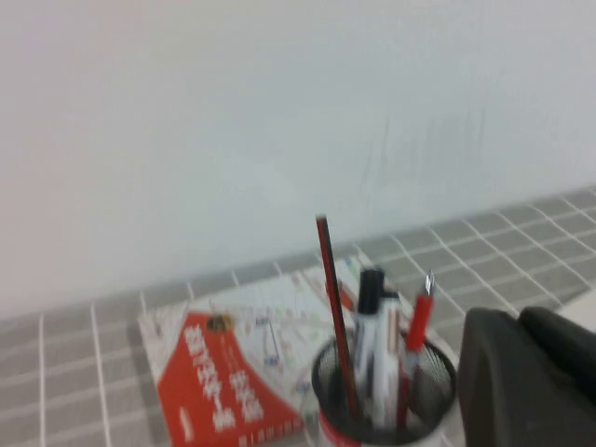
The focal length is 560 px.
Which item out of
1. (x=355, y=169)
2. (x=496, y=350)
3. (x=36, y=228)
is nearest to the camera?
(x=496, y=350)

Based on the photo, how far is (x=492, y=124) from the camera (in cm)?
62.6

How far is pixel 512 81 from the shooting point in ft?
1.971

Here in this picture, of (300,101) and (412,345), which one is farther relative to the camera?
(300,101)

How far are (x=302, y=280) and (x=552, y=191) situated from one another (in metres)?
0.363

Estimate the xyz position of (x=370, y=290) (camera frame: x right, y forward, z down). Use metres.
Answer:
(0.050, 0.360, 0.038)

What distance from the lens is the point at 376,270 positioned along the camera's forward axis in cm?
36.1

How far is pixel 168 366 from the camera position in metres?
0.481

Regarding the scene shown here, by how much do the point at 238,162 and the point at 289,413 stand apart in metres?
0.243

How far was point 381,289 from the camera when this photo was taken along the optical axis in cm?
36.4

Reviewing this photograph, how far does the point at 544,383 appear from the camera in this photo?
0.278 feet

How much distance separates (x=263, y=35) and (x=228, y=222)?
19.2 cm

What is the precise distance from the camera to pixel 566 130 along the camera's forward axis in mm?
667

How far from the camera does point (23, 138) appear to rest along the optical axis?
0.467 metres

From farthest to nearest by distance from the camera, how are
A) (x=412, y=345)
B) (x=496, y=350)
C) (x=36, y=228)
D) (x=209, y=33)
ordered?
(x=36, y=228) → (x=209, y=33) → (x=412, y=345) → (x=496, y=350)

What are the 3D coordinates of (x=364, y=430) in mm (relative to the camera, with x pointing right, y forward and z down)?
(43, 338, 119)

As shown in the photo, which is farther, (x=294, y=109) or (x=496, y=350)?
(x=294, y=109)

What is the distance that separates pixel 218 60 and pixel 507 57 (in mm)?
300

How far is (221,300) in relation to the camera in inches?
21.81

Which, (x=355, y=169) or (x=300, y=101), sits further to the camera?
(x=355, y=169)

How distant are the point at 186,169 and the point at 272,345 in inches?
7.21

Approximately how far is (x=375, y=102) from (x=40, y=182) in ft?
1.052

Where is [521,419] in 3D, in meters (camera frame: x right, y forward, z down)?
(0.030, 0.075, 0.025)
